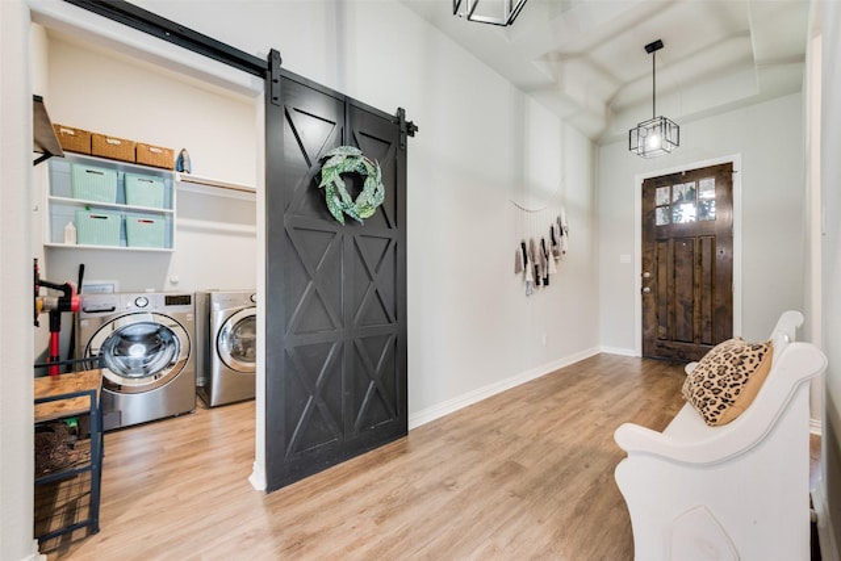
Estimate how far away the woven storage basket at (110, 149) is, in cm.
275.8
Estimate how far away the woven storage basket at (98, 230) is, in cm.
279.9
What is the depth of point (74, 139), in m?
2.637
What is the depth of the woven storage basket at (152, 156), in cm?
296.1
